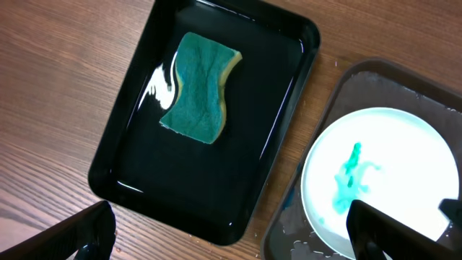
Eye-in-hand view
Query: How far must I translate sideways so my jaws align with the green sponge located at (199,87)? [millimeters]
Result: 35 millimeters to the left.
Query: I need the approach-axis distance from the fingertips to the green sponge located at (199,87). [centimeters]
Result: 18.6 centimeters.
